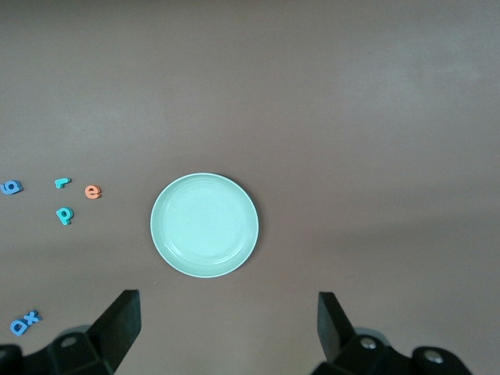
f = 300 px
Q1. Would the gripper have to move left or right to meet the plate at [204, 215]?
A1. Left

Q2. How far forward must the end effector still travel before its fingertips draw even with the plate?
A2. 40.8 centimetres

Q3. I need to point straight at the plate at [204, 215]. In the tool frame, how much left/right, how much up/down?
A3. Left 7.6 centimetres, then down 3.8 centimetres

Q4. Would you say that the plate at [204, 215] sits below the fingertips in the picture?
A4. No

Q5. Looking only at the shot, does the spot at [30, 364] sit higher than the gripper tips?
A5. No

